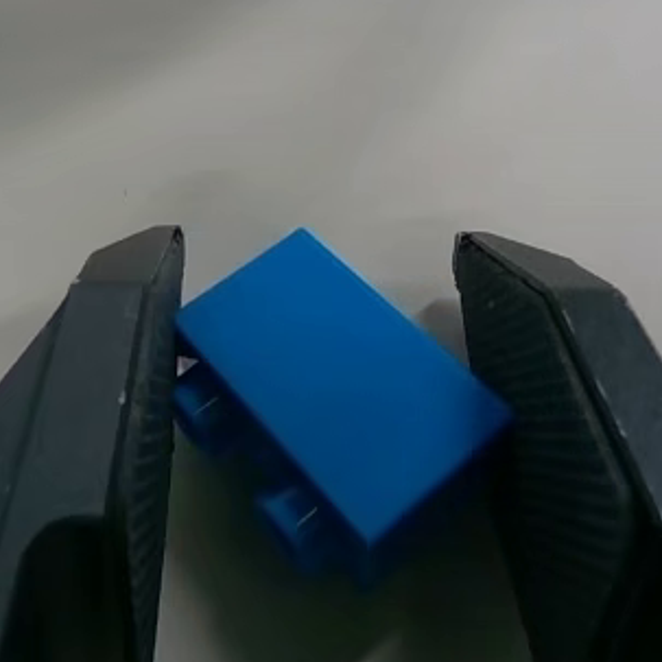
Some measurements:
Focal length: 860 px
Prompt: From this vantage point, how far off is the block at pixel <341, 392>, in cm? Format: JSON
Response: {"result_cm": 8.7}

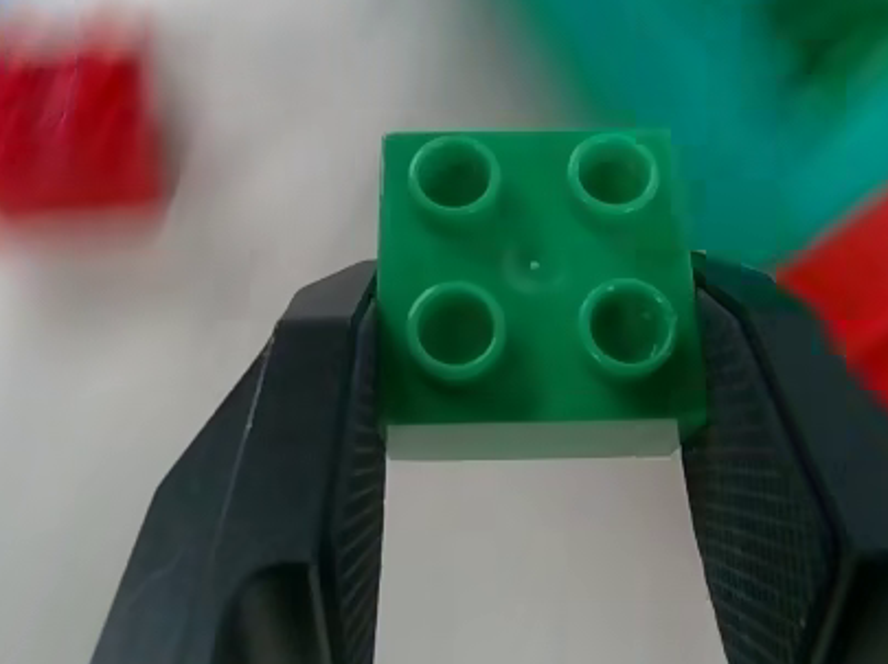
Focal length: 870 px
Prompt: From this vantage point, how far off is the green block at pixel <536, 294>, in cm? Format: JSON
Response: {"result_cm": 8.6}

